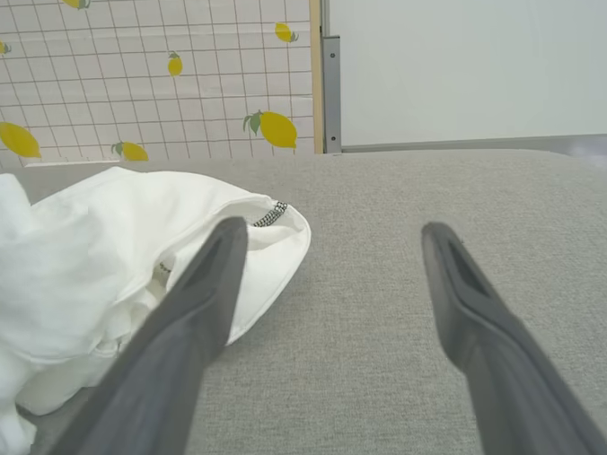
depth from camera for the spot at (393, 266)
32.1 centimetres

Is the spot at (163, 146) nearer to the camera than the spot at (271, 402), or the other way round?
the spot at (271, 402)

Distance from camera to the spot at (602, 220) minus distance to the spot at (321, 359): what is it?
11.6 centimetres

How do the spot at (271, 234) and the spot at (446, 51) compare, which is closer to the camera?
the spot at (271, 234)

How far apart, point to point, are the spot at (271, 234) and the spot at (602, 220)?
29.2 centimetres

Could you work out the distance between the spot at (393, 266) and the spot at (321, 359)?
9.6 centimetres

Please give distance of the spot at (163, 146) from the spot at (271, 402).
86.9 centimetres

